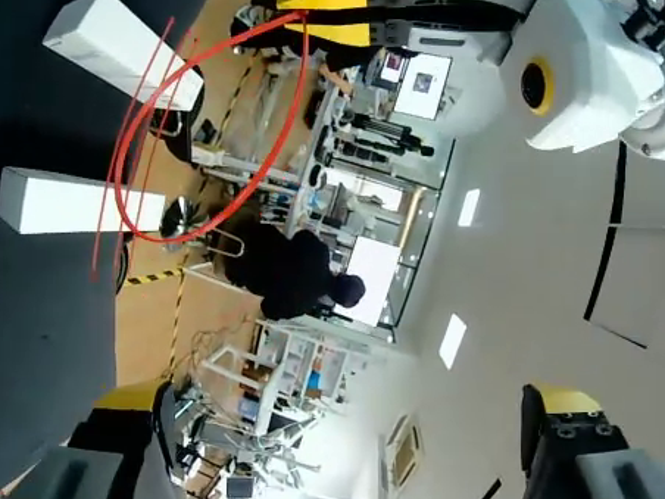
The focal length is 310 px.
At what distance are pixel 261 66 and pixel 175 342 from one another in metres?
2.35

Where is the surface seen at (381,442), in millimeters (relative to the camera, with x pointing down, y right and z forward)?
(3295, 804, 4520)

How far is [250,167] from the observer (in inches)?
78.72

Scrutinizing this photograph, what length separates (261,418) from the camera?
9.447ft

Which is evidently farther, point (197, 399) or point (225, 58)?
point (197, 399)

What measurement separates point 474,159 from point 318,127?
418.3cm

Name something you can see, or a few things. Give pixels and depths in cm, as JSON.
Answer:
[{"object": "blocks", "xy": [122, 41], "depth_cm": 24.9}]

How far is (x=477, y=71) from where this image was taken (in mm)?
3088

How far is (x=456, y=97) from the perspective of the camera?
13.155ft

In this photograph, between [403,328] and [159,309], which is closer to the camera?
[159,309]

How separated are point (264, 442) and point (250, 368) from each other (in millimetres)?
2341

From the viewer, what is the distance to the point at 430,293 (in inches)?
207.77

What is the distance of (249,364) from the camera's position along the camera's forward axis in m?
4.58

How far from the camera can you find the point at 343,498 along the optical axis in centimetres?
474.7

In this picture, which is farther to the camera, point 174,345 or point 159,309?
point 174,345

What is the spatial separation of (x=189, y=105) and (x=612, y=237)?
210.3cm

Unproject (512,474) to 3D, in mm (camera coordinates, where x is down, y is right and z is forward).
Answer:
(1500, 1174, 1387)

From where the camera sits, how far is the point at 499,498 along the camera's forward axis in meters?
1.36
